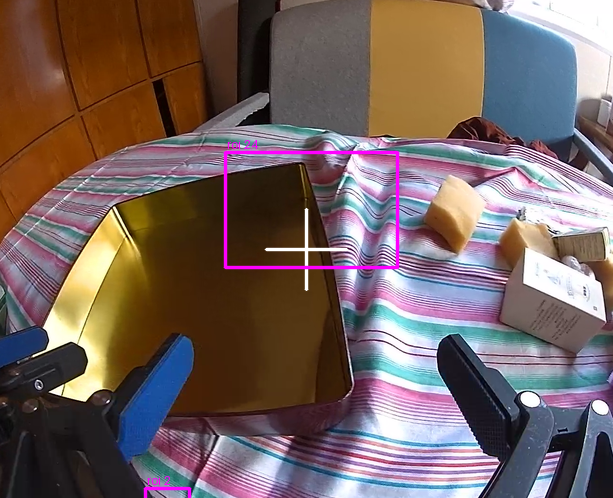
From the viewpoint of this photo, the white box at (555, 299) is 16.7 cm away.
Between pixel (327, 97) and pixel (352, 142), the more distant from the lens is pixel (327, 97).
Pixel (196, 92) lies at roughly 121.9 cm from the camera.
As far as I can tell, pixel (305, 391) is 19.4 cm from the camera.
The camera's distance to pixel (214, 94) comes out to 131.5 cm.
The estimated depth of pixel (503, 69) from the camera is 64.0 cm.
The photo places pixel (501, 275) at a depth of 25.0 cm.
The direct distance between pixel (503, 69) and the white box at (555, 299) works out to 87.9 cm.
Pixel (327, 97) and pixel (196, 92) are 72.4 cm apart.
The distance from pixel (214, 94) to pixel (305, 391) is 151.7 cm.
